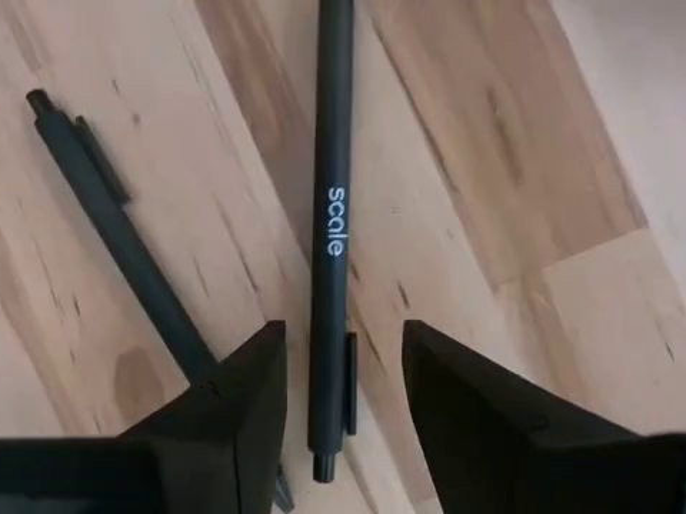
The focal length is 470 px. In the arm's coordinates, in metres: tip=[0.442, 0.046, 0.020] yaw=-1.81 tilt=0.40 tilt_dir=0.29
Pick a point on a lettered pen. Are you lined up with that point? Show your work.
Lettered pen: at (332, 244)
Spot straight below the gripper: (361, 321)
Gap right in the picture ≈ -0.007 m
Gap up in the picture ≈ 0.022 m
Picture right, in the arm's axes = (cos(yaw), sin(yaw)) = (cos(-1.81), sin(-1.81)) = (-0.237, -0.972)
Picture up, in the arm's axes = (-sin(yaw), cos(yaw)) = (0.972, -0.237)
Move = gap right * picture right + gap up * picture up = -0.007 * (-0.237, -0.972) + 0.022 * (0.972, -0.237) = (0.023, 0.002) m
Target = tip + move = (0.442, 0.046) + (0.023, 0.002) = (0.465, 0.048) m
Distance to move = sqrt(0.023^2 + 0.002^2) = 0.023 m
Lined up (within 0.02 m)? 0.023 >= 0.02, so no
